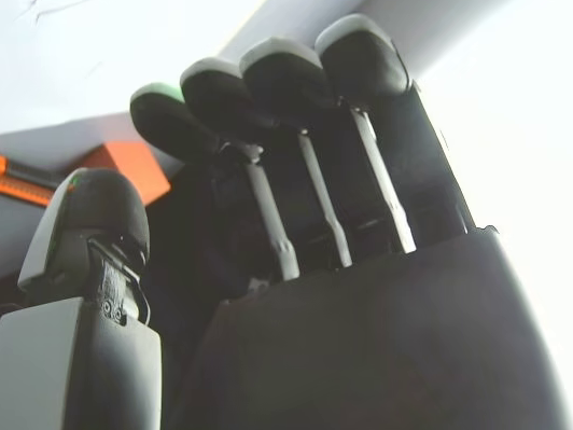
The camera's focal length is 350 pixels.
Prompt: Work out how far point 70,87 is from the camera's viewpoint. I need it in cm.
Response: I'd say 21.9 cm.

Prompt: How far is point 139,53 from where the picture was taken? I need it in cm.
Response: Approximately 22.5 cm.

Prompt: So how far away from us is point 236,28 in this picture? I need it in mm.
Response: Somewhere near 265 mm.

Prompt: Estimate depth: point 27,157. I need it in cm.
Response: The camera is 27.7 cm from point 27,157.

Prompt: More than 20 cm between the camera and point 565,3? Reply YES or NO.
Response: YES

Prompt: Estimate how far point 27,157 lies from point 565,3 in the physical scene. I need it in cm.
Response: Roughly 45.4 cm in a straight line.

